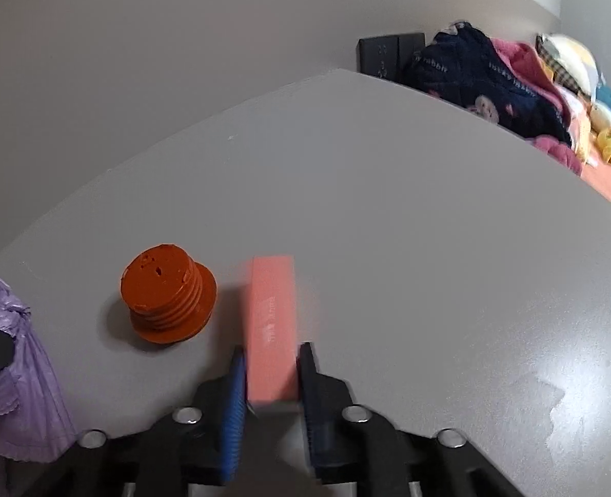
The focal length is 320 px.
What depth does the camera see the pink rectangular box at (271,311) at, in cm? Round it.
Approx. 12 centimeters.

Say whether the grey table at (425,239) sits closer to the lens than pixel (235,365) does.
No.

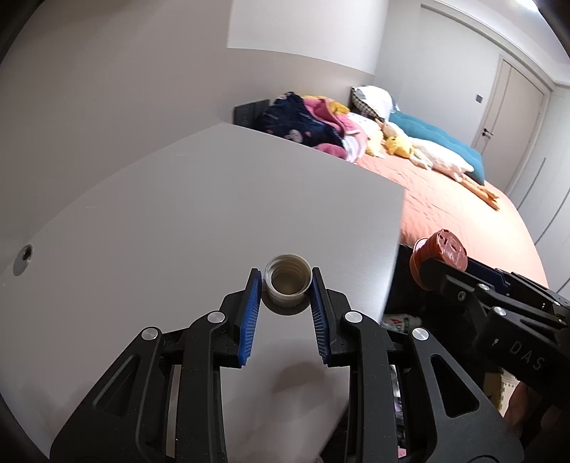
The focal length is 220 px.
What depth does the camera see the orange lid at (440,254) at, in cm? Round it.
Approx. 11 centimeters.

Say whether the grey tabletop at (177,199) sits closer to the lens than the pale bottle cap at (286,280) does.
No.

